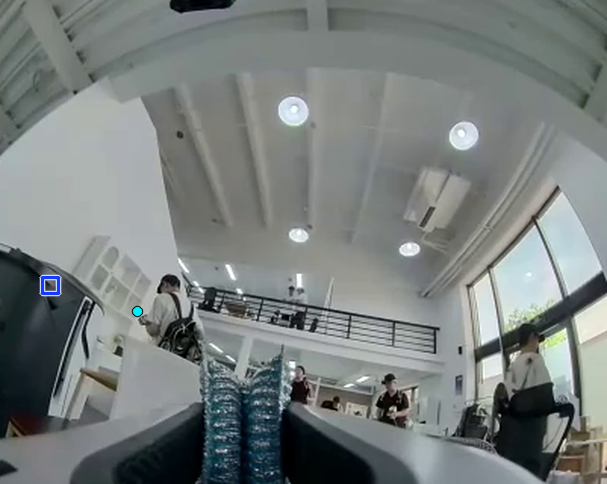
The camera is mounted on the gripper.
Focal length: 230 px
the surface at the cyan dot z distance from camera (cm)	240
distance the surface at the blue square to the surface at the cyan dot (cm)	228
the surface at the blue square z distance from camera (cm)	58
